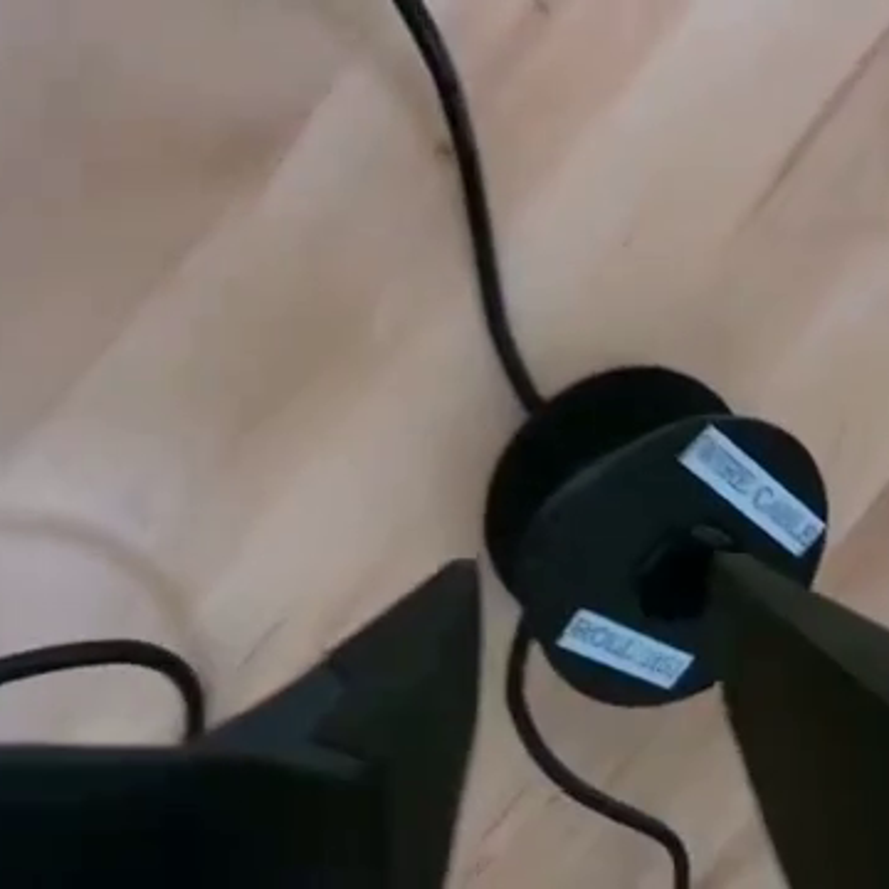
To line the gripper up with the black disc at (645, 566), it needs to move 1.6 centimeters right.
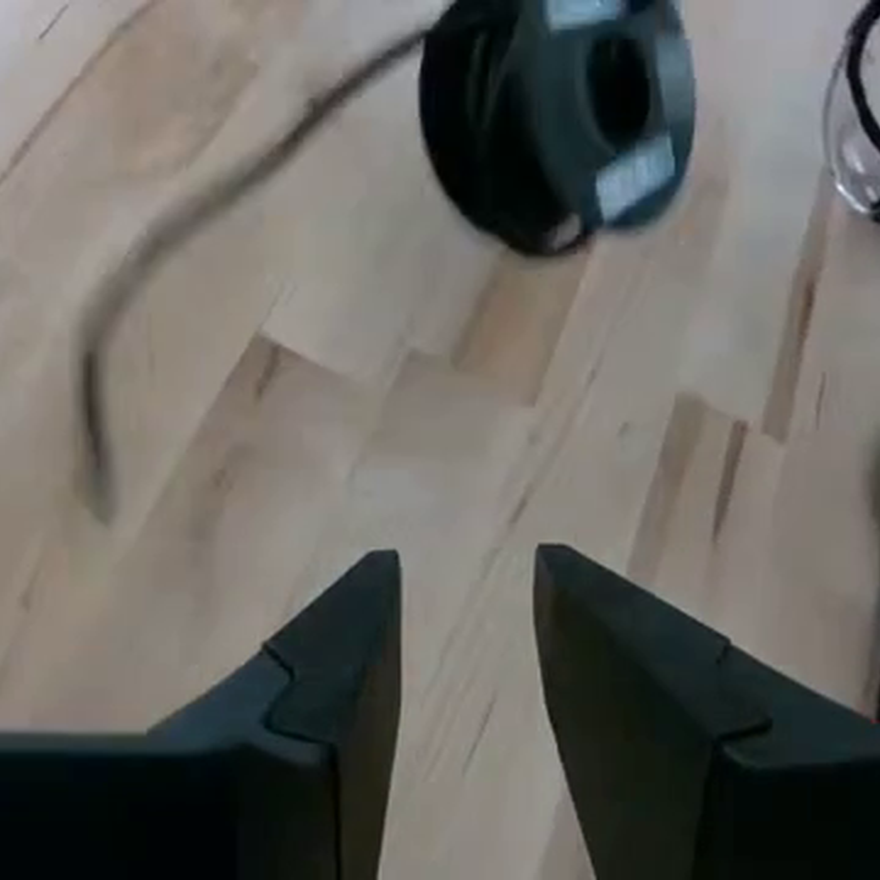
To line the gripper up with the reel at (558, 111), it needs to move 3.5 centimeters right.
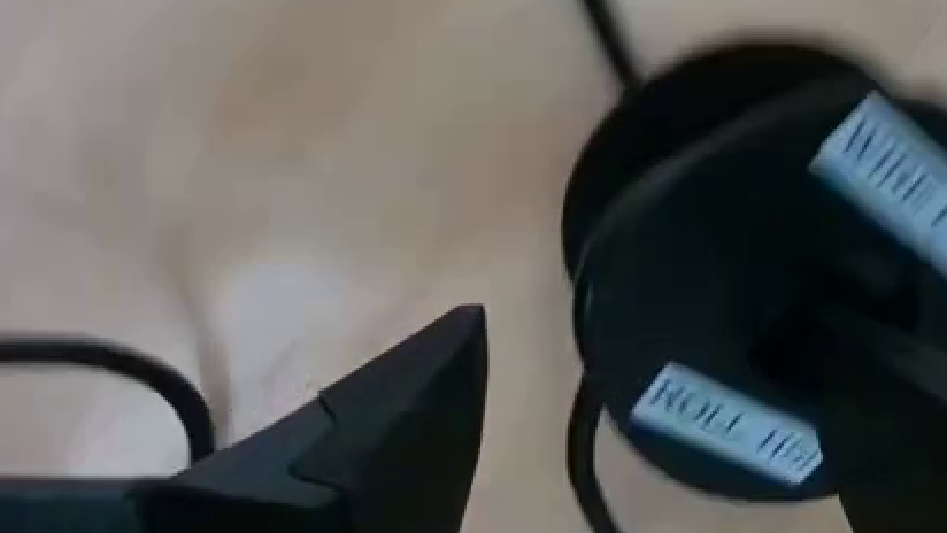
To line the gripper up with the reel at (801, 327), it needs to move 2.3 centimeters right.
